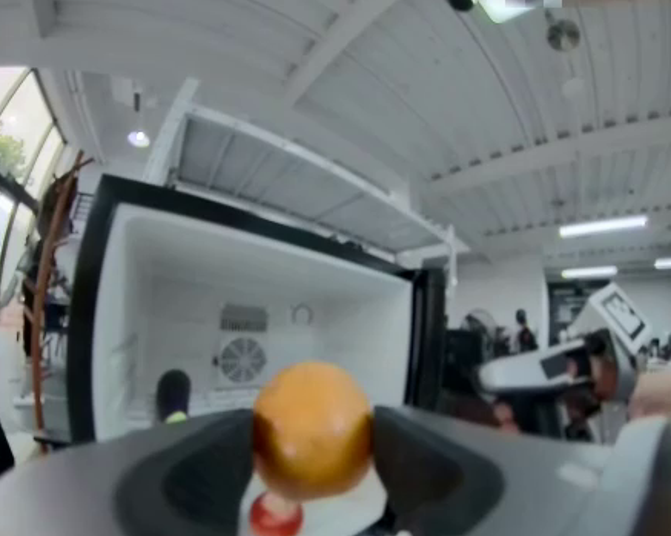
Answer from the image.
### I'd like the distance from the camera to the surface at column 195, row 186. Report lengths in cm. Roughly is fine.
Somewhere near 111 cm.

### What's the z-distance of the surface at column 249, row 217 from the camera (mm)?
Maybe 193 mm.

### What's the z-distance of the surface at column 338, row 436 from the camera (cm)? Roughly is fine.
The depth is 8 cm.

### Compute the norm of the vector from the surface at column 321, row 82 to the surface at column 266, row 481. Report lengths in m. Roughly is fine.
That's roughly 2.02 m.

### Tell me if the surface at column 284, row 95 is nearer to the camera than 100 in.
yep

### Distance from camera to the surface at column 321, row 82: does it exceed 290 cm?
nope

